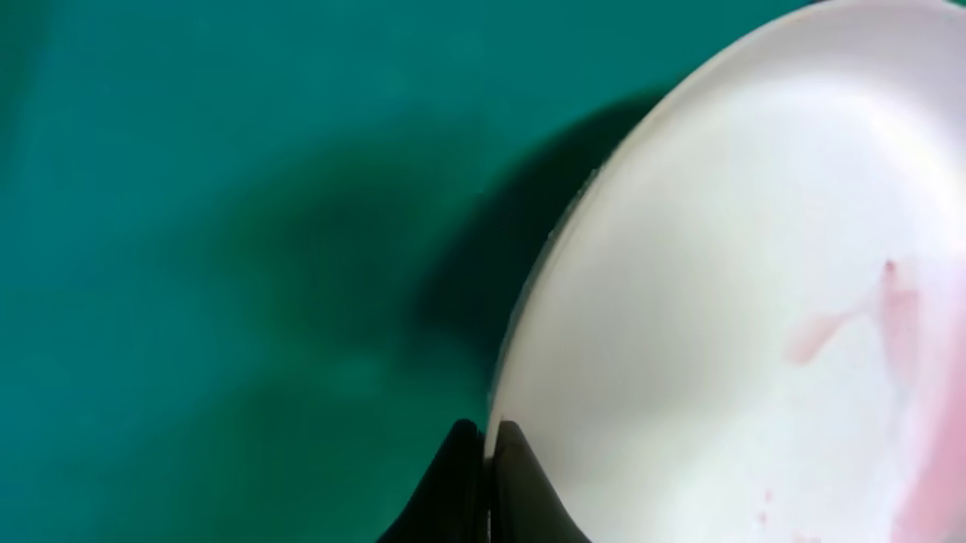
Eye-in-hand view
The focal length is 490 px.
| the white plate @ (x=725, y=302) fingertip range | 7.0 cm |
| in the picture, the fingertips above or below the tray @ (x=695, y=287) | below |
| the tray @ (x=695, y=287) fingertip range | 6.3 cm |
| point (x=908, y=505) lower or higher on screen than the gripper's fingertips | lower |
